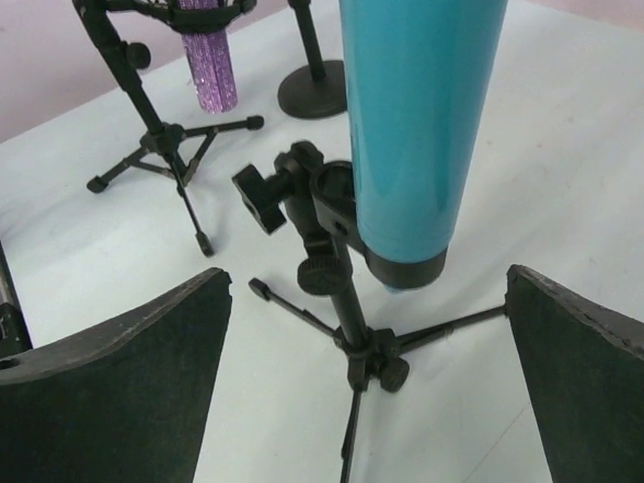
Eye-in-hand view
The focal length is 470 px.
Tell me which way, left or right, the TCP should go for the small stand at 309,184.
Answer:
left
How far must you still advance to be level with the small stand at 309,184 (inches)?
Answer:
around 1.6 in
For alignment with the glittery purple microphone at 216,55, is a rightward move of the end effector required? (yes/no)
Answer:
no
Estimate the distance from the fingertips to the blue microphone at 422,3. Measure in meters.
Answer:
around 0.088 m
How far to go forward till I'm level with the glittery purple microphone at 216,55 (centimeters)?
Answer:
around 29.3 cm
